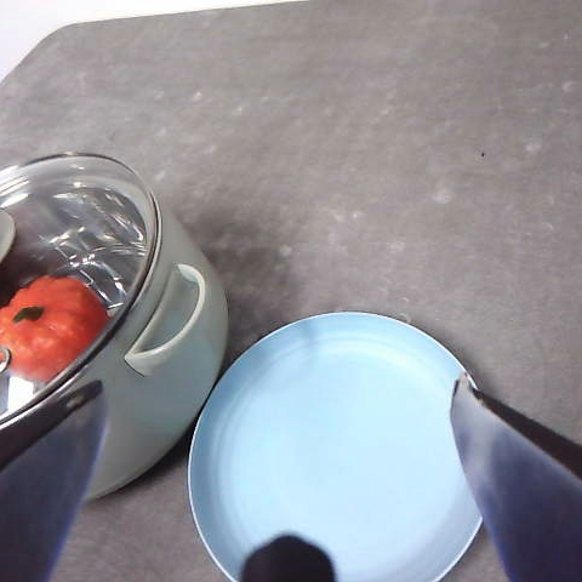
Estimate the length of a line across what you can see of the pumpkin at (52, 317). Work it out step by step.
Actual span ≈ 7.4 cm
Edge pixels: (11, 359), (86, 285)
Apparent span = √((86 - 11)² + (359 - 285)²) = 105 px
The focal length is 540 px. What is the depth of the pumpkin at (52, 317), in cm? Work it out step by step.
Depth = focal length × actual span / apparent span = 540 × 7.4 / 105 = 38.1 cm
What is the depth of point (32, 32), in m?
1.013
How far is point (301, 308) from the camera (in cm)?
45.4
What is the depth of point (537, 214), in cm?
43.4
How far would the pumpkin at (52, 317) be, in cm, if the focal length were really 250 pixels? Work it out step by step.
Depth = focal length × actual span / apparent span = 250 × 7.4 / 105 = 17.6 cm
